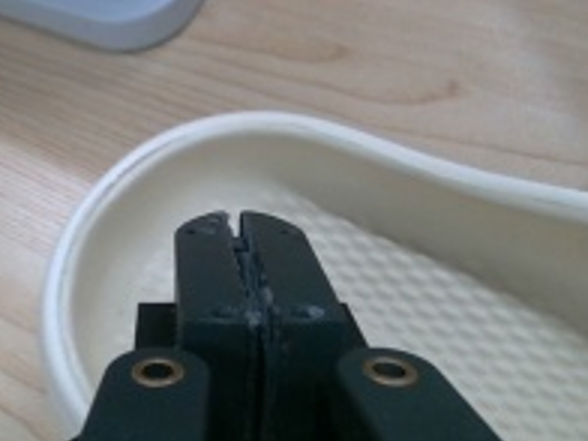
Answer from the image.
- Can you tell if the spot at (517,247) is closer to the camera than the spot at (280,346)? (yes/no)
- no
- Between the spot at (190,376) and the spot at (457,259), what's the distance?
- My estimate is 10.6 centimeters.
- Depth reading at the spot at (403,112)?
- It's about 18.7 centimeters away.
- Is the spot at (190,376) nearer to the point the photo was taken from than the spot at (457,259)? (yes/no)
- yes
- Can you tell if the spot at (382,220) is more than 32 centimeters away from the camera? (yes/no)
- no
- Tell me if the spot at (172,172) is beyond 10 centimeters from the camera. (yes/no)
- yes
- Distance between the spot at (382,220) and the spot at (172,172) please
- ~5.4 centimeters
